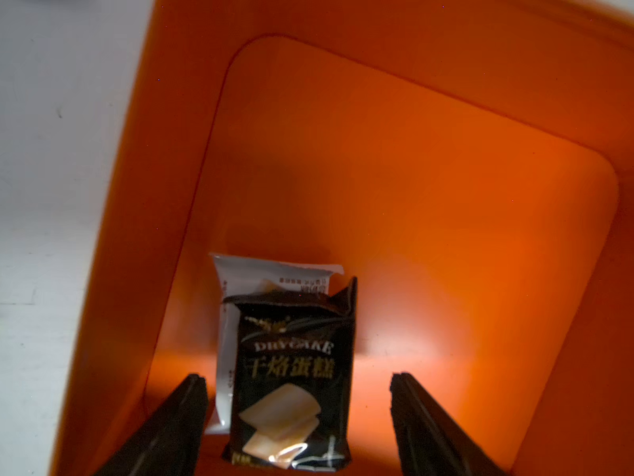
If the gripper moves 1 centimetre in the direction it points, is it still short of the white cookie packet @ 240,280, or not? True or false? True.
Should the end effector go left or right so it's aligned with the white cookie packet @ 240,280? Left for the white cookie packet @ 240,280.
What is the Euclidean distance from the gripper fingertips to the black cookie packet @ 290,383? Approximately 0.4 centimetres.
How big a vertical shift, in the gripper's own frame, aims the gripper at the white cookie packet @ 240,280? I'd say 2.4 centimetres up.
